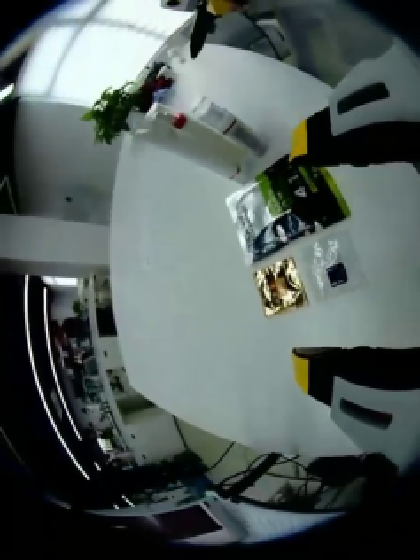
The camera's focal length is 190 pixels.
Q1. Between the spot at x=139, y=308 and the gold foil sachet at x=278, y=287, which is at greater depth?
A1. the spot at x=139, y=308

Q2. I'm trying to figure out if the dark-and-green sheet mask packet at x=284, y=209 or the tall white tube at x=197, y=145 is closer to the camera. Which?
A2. the tall white tube

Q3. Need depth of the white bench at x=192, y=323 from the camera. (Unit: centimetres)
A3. 35.3 cm

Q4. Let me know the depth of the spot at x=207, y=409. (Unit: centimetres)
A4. 31.0 cm

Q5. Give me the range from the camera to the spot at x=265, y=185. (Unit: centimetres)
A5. 23.9 cm

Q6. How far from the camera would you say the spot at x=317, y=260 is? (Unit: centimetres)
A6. 19.1 cm

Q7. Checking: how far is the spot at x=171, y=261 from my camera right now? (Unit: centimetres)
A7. 41.8 cm

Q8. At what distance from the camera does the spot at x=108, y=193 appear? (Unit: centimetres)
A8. 255.9 cm

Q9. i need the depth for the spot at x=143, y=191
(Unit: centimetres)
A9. 60.7 cm

